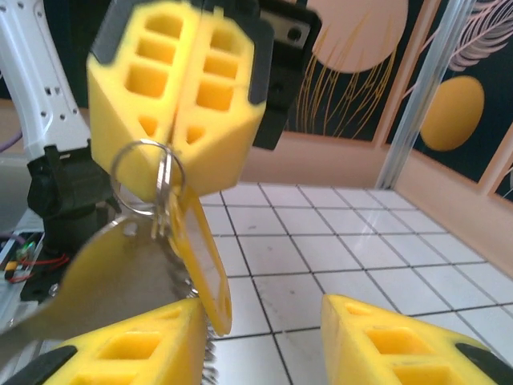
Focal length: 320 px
Taken left-right from the claw, the flat yellow tag at <202, 261> is located 1.6 centimeters to the left.
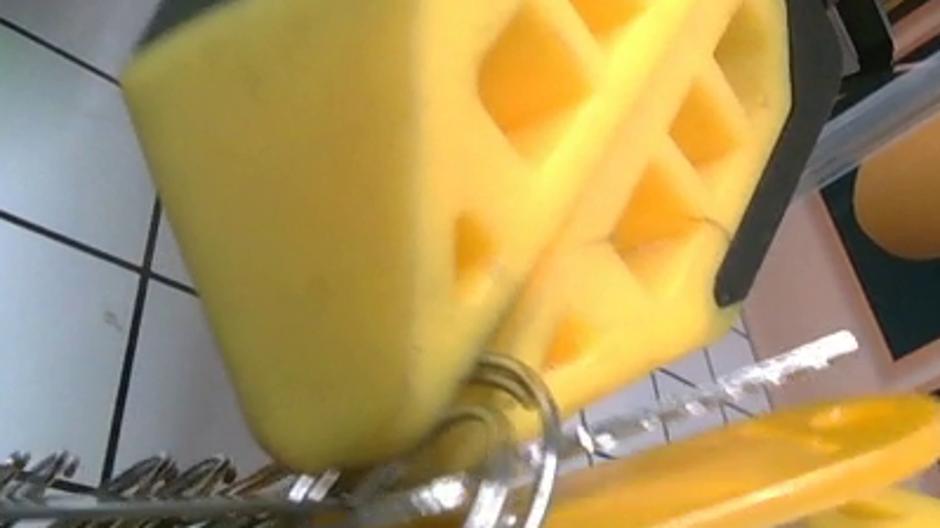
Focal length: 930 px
Taken left-right from the claw, the yellow-headed key at <729, 479> is located 0.7 centimeters to the right.
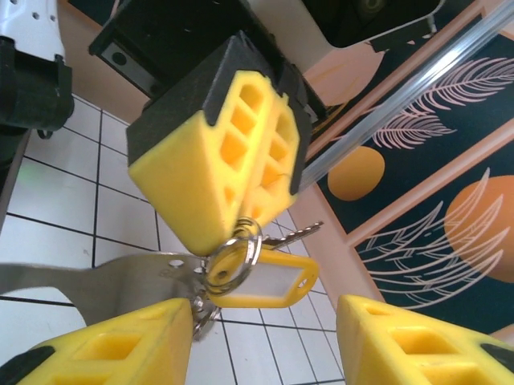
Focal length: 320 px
Taken left-right from the claw, the yellow tag at <269, 281> is located 0.2 centimeters to the right.
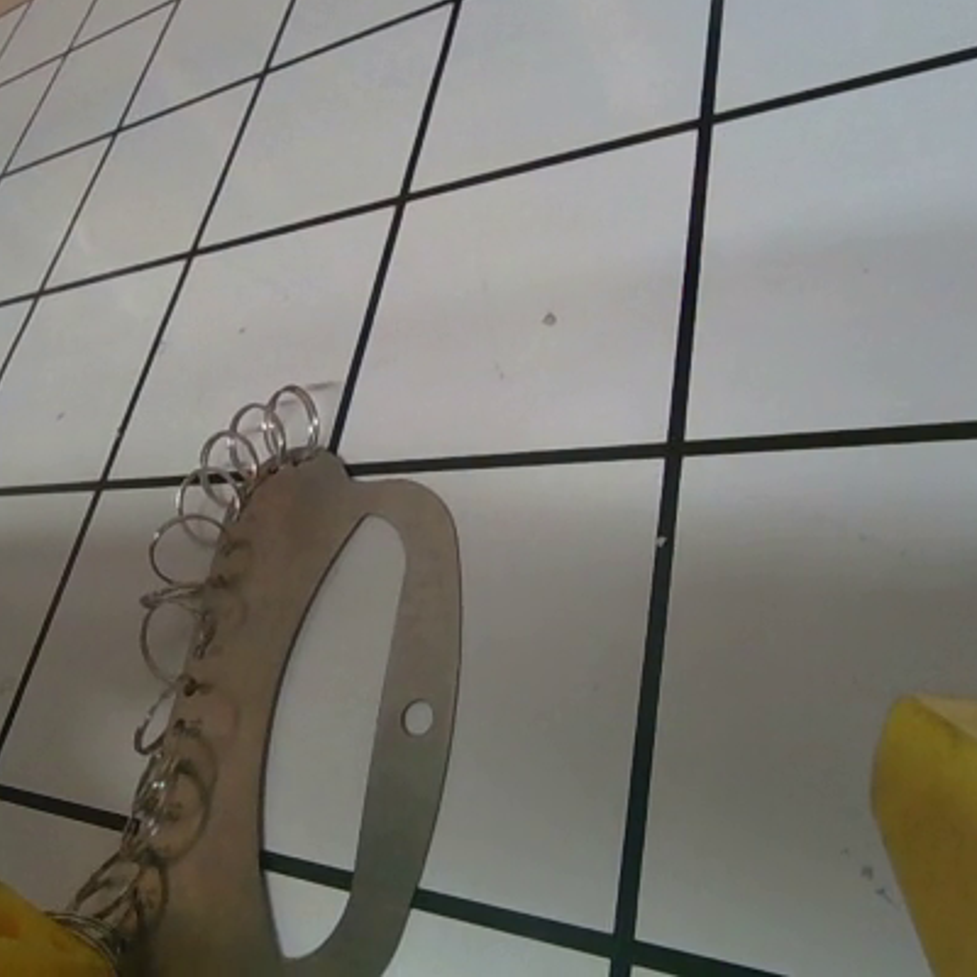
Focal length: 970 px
Taken left-right from the claw, the plate at <240, 733> is located 3.6 centimeters to the left.
